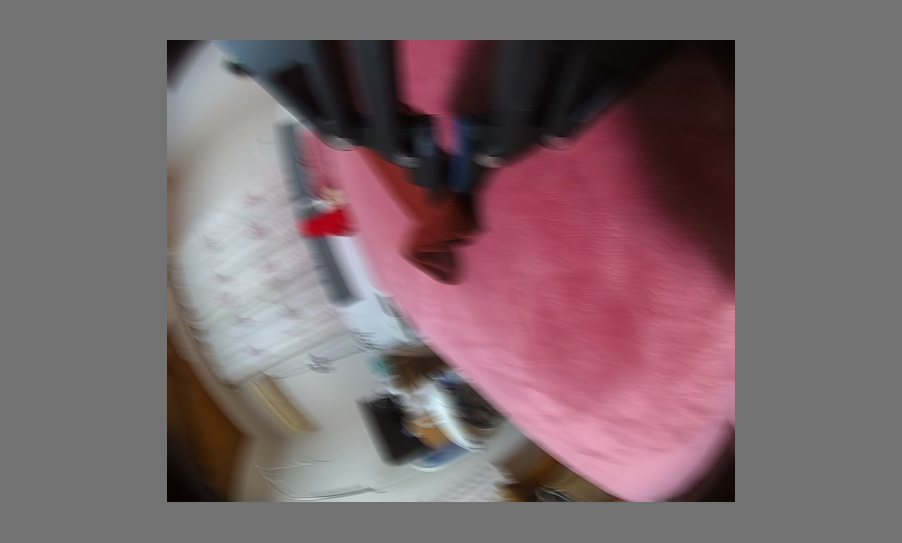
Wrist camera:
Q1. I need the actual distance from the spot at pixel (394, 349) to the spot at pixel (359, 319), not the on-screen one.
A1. 1.4 feet.

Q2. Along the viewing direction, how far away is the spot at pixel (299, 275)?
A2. 4.7 feet.

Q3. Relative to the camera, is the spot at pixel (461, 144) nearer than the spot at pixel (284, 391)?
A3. Yes.

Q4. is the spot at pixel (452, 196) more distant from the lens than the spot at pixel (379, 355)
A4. No.

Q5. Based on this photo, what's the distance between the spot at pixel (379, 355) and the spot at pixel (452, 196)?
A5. 6.4 feet.

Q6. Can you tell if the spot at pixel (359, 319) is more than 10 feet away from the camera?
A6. No.

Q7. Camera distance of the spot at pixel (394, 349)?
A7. 5.8 feet.

